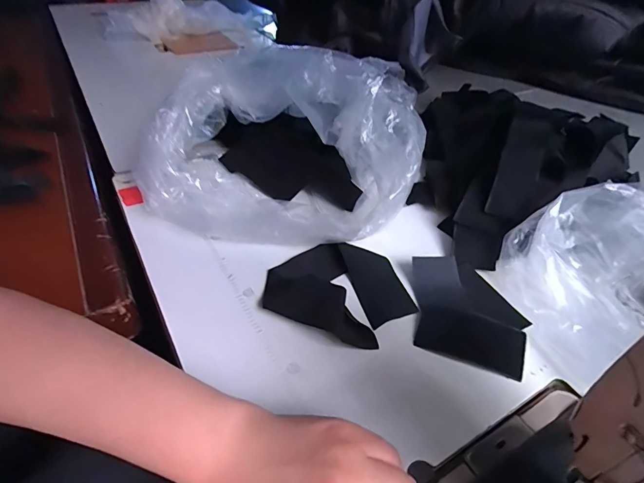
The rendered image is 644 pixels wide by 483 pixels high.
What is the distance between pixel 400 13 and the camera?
2.848 feet

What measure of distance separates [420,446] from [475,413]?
58 mm

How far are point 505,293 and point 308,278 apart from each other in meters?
0.216

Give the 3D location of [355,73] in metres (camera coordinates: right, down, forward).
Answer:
(0.039, -0.195, 0.453)

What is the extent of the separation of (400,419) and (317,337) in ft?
0.325

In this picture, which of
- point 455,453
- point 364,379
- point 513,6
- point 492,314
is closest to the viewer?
point 455,453

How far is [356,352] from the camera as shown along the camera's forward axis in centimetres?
35.5

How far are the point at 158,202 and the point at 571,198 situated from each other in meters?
0.482

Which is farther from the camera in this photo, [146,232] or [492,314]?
[146,232]

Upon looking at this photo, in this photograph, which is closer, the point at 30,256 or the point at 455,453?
the point at 455,453

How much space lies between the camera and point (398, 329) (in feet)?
1.246

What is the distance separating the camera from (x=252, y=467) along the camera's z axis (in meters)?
0.234

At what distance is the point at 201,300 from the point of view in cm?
40.5

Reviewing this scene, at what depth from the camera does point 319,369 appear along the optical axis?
34.1 centimetres

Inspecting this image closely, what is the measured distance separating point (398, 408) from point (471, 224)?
0.825 ft

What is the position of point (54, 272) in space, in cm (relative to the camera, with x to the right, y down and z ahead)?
(-38.5, 4.5, 56.0)

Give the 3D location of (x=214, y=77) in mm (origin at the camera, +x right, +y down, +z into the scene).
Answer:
(-141, -216, 512)

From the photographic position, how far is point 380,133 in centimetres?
46.0

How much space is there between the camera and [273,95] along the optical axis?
50.7 cm

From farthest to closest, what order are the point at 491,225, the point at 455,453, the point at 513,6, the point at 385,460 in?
the point at 513,6, the point at 491,225, the point at 455,453, the point at 385,460

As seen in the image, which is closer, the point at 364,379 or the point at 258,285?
the point at 364,379

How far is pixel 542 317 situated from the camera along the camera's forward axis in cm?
38.9

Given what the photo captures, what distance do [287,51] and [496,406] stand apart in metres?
0.431
